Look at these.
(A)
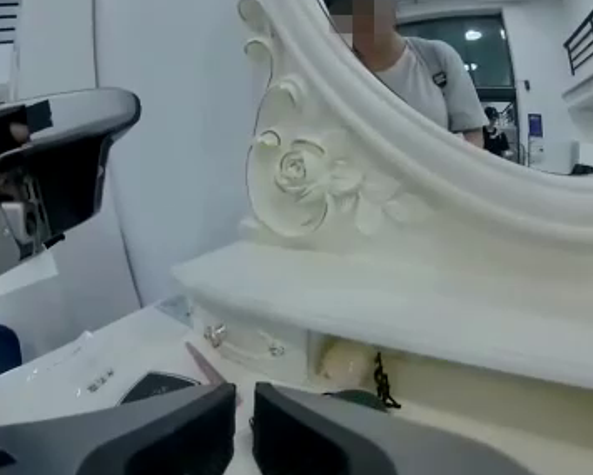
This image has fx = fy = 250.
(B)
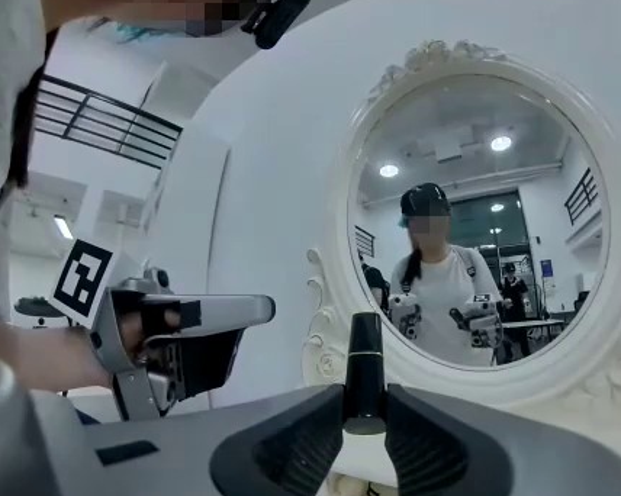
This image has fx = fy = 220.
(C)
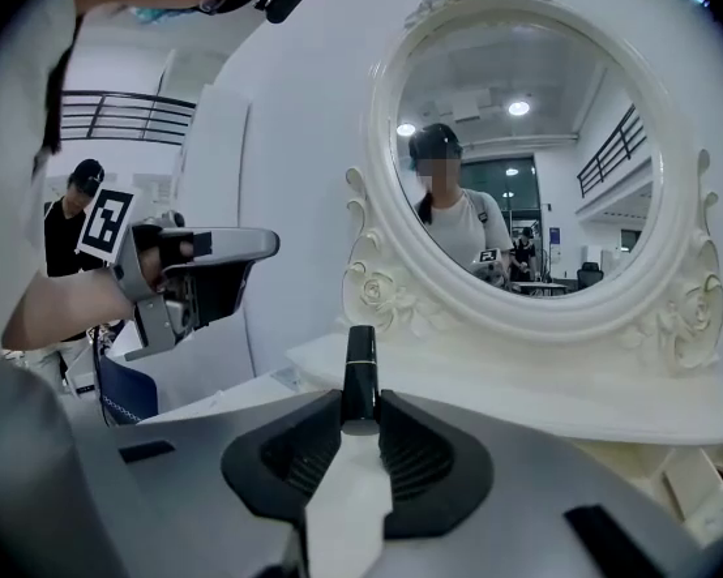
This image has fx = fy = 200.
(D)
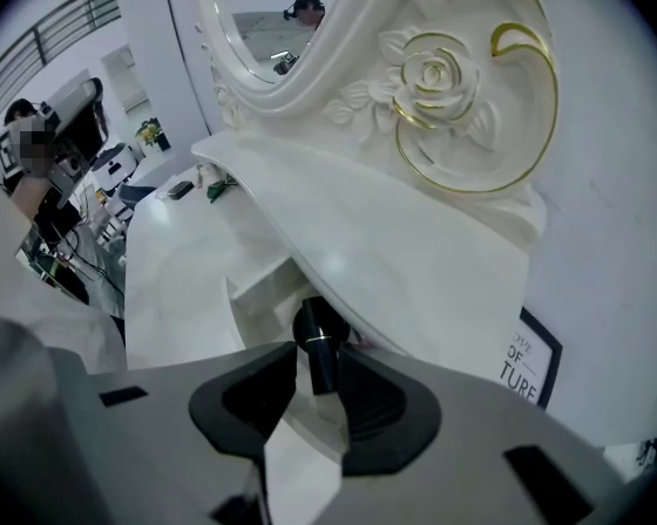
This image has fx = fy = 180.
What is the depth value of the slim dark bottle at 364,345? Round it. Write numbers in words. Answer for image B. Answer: Eleven centimetres
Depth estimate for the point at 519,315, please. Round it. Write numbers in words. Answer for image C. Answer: Twenty-one centimetres
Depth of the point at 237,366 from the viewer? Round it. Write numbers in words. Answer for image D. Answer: Seven centimetres
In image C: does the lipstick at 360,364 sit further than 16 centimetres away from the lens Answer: No
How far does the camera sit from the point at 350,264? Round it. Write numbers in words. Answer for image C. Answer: Thirty-seven centimetres
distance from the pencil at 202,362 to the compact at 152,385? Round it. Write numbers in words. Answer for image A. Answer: Six centimetres
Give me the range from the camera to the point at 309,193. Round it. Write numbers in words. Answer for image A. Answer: Twenty-eight centimetres
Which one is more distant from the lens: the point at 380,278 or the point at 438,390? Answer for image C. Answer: The point at 380,278
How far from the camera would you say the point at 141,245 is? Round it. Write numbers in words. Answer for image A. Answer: Sixty-nine centimetres
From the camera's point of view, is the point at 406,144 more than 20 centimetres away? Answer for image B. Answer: Yes
